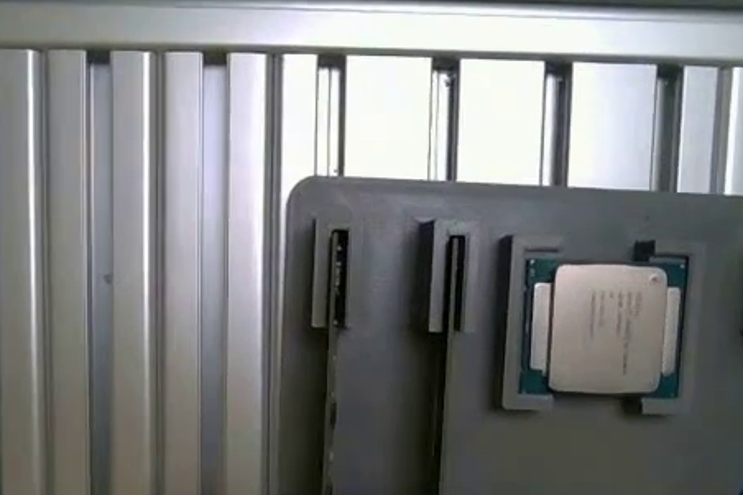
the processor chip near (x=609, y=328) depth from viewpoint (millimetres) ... 209
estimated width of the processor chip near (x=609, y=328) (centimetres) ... 3.8
